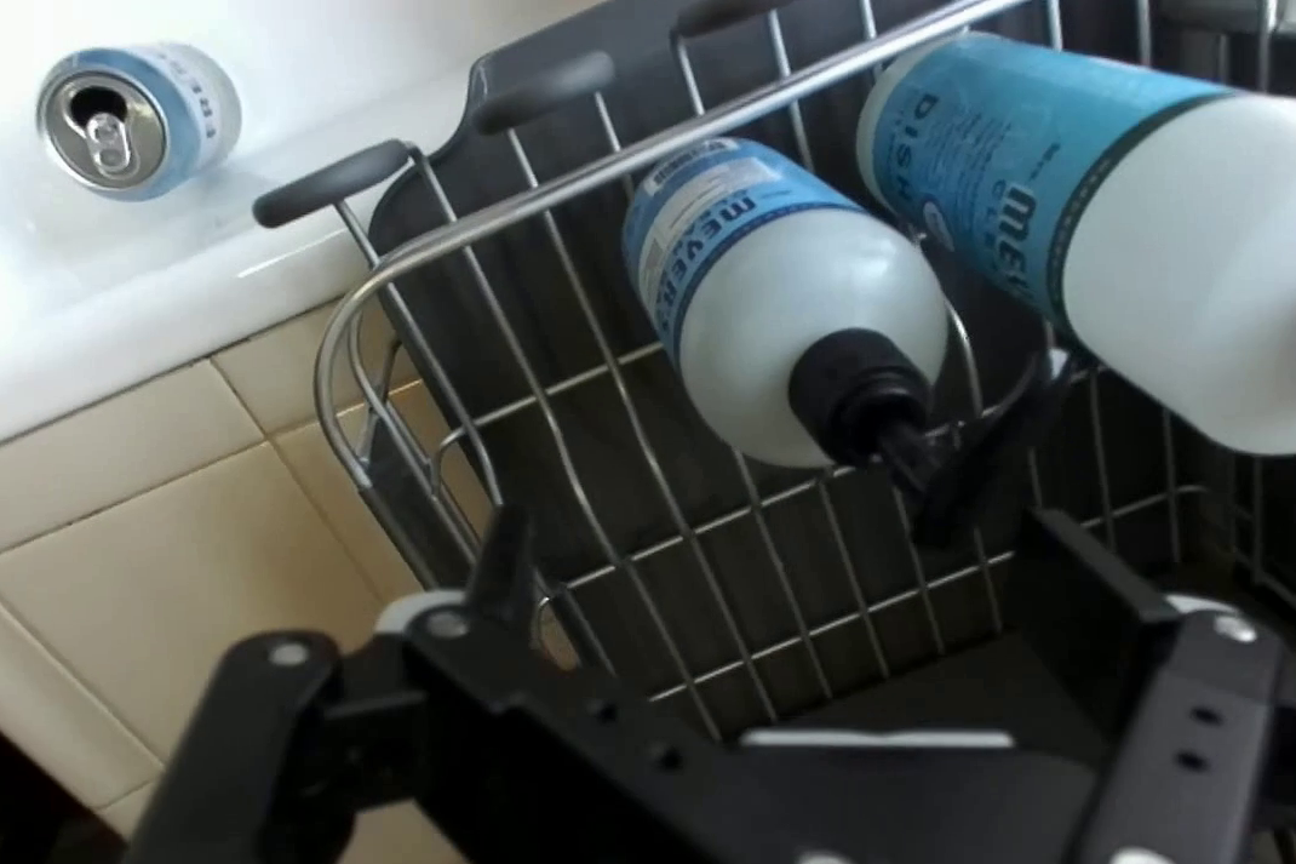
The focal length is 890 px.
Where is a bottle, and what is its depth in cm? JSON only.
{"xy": [1147, 195], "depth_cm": 18.3}
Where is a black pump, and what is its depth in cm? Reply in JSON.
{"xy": [856, 383], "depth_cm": 18.6}
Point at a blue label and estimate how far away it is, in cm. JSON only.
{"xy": [1013, 119], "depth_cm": 22.9}
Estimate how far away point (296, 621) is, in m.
0.45
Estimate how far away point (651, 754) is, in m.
0.09
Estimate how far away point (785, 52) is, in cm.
29.9
